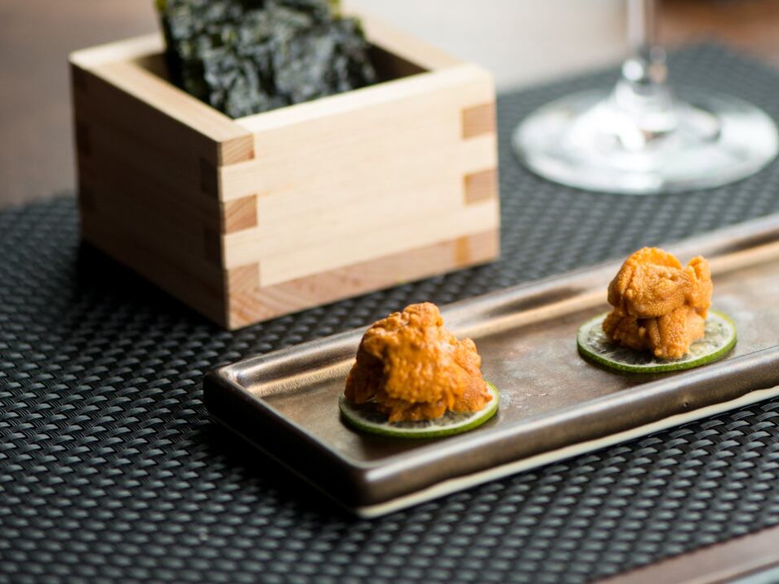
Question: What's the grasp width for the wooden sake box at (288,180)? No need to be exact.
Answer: About 0.08 metres.

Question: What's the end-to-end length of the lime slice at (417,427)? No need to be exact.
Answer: Maybe 0.03 metres.

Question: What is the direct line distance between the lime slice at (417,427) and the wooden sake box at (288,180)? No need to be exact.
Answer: It comes to 0.11 metres.

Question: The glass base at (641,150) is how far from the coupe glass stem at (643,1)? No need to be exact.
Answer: Approximately 0.05 metres.

